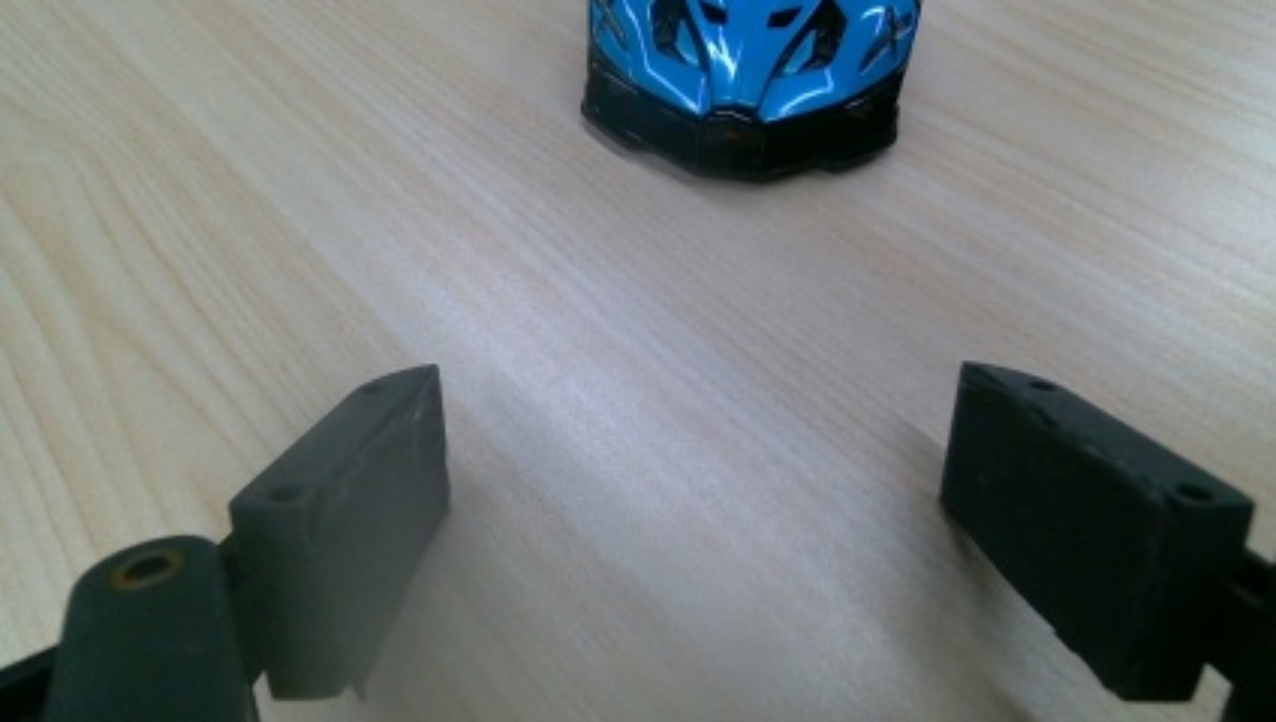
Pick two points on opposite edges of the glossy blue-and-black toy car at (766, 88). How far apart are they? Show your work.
Physical size ≈ 6.2 cm
Opposite edges: (588, 88), (898, 88)
Apparent size = 898 − 588 = 310 px
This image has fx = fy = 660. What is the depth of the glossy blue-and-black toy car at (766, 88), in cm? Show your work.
Distance from the camera = focal length × physical size ÷ apparent size = 660 × 6.2 ÷ 310 = 13.2 cm
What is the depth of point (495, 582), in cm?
9.9
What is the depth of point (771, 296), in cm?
12.2
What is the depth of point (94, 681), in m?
0.046
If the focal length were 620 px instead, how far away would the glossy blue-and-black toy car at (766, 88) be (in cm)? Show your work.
Distance from the camera = focal length × physical size ÷ apparent size = 620 × 6.2 ÷ 310 = 12.4 cm
